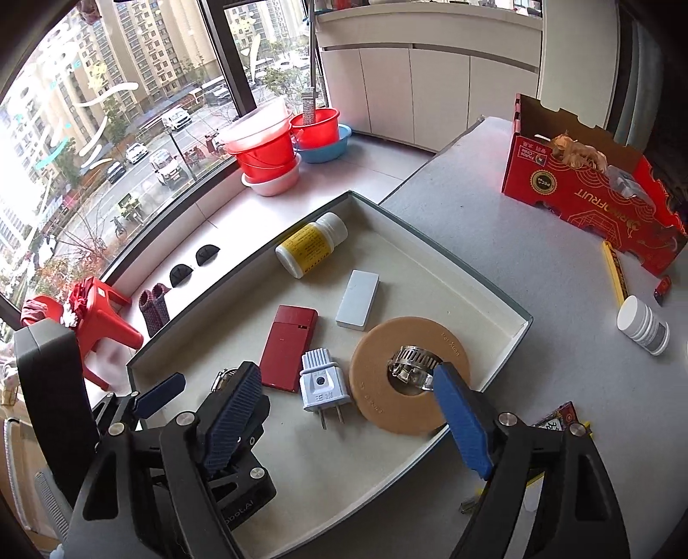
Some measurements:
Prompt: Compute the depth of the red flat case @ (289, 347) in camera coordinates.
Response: Approximately 19.5 cm.

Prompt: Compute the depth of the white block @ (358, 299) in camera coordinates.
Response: Approximately 21.0 cm.

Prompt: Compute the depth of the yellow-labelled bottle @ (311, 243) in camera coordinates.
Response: Approximately 22.3 cm.

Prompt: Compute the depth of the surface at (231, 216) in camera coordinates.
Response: Approximately 123.5 cm.

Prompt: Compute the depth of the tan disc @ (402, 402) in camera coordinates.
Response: Approximately 15.9 cm.

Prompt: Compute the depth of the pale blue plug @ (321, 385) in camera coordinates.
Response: Approximately 17.1 cm.

